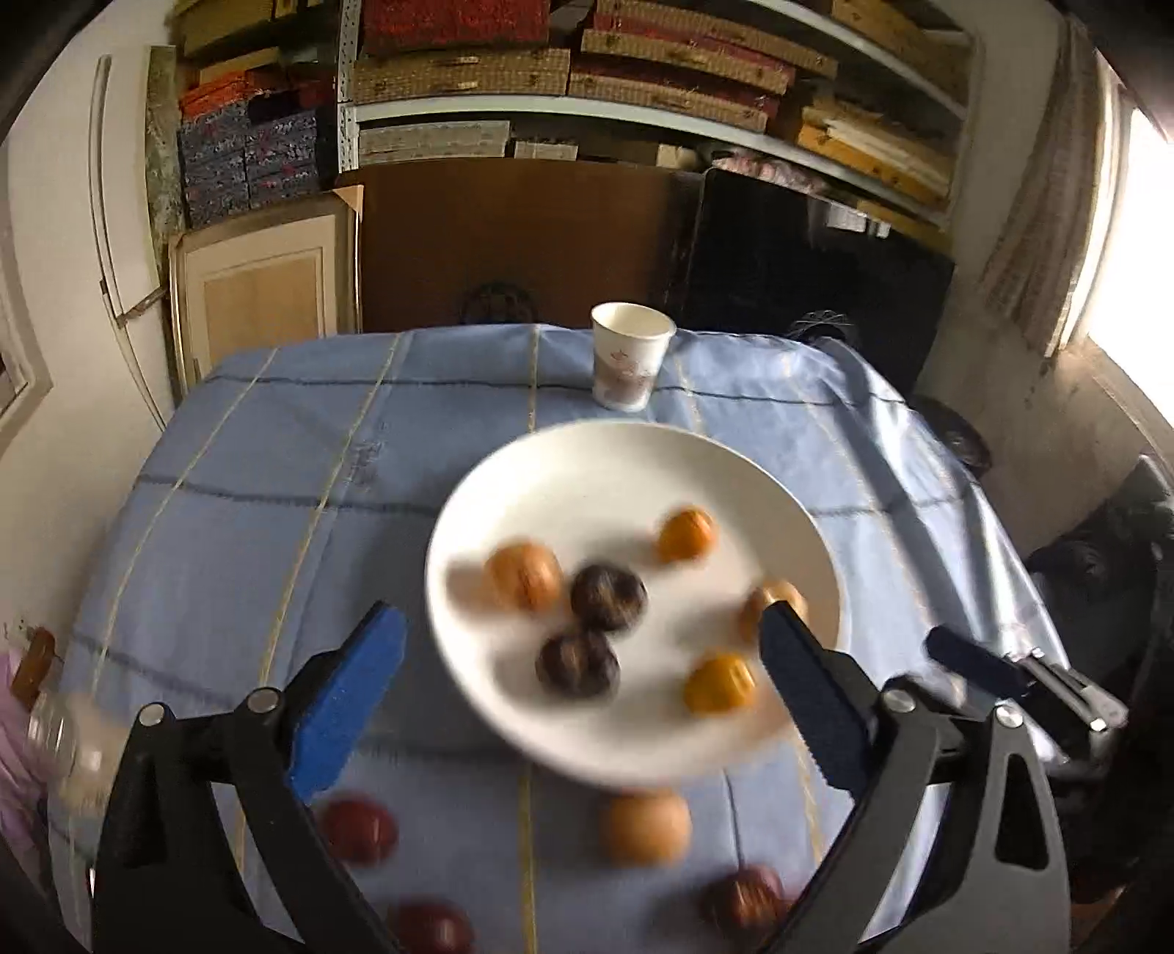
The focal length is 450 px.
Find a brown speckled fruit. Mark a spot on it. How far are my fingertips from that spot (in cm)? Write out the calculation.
Where the fingertips would meet: at (579, 601), depth ≈ 13.1 cm
Brown speckled fruit: at (523, 574), depth ≈ 23.5 cm
Forward = object depth - fingertip depth = 23.5 - 13.1 = 10.4 cm
Right of the fingertips ≈ -3.0 cm
Down from the fingertips ≈ 1.4 cm
Total distance = √(forward² + right² + down²) = √(10.4² + (-3.0)² + 1.4²) = 10.9 cm
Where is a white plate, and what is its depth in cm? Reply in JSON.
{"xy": [588, 488], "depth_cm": 32.7}
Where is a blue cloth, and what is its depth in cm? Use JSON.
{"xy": [287, 501], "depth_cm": 29.5}
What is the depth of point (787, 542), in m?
0.294
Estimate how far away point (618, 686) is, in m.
0.228
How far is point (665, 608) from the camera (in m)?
0.268
